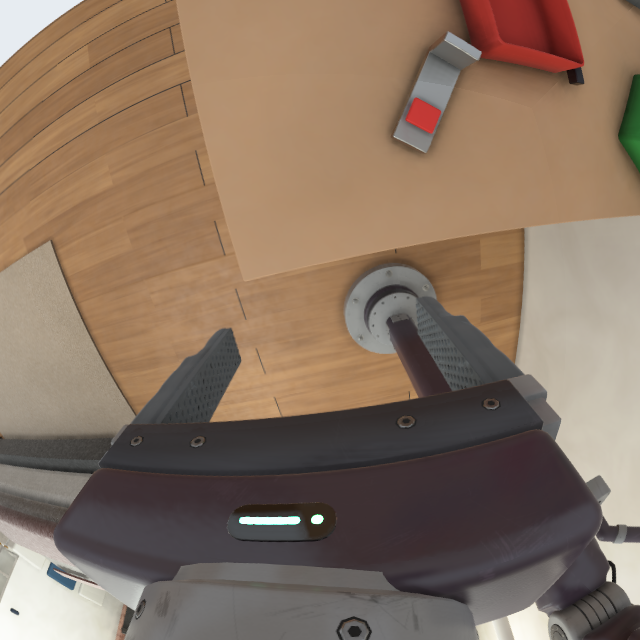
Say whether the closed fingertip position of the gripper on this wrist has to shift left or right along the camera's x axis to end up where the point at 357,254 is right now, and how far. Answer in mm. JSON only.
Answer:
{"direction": "right", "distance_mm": 33}

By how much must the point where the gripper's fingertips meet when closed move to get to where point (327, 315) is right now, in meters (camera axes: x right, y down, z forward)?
(0.025, -0.024, 1.000)

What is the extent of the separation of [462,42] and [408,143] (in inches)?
4.37

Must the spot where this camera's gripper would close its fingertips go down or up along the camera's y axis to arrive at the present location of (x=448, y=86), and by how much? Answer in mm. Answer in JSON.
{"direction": "up", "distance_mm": 222}

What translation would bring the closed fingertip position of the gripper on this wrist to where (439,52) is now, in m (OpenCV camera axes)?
(0.103, -0.244, 0.007)

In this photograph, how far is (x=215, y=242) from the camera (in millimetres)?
1038

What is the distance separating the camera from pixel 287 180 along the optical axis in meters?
0.262

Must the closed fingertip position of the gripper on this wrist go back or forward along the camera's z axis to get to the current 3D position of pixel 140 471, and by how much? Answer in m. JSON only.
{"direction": "back", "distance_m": 0.123}

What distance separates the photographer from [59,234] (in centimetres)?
95.4

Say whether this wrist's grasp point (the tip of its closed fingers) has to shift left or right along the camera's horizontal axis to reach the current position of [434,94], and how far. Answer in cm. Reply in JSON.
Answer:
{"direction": "right", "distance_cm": 10.1}

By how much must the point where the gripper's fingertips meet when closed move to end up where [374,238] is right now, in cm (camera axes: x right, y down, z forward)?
(4.9, -8.4, 10.4)

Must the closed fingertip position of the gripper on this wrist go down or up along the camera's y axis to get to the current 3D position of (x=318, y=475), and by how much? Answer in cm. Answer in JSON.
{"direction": "down", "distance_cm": 2.3}

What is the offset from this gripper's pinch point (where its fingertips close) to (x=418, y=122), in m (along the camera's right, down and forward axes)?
(0.084, -0.180, 0.043)

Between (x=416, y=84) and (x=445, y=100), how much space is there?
1.21 inches

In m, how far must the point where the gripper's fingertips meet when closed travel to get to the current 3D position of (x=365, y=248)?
0.138

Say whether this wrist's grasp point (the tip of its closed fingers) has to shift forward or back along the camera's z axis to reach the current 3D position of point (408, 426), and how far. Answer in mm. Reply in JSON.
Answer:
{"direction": "back", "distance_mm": 122}

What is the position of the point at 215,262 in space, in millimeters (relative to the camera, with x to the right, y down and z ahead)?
(-375, -206, 1070)

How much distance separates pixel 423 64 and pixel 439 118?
0.056 m

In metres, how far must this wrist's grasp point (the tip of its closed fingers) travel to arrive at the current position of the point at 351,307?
0.948

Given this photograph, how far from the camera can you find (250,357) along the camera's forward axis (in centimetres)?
124.9
